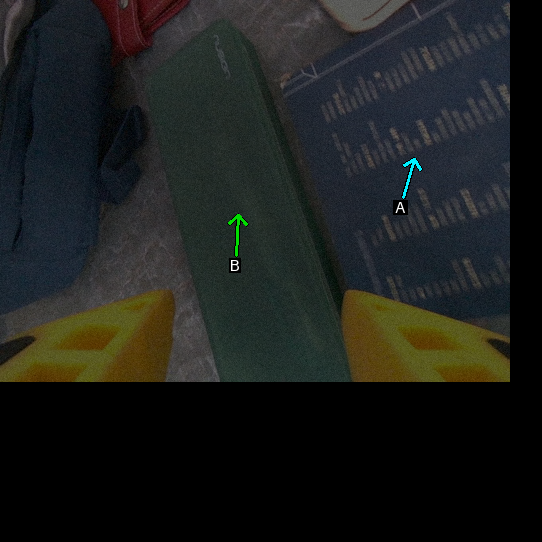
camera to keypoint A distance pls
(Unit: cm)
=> 13.1
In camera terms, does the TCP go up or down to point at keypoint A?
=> up
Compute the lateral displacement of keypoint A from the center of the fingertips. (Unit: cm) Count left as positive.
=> -6.6
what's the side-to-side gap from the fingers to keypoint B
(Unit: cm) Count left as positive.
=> 1.0
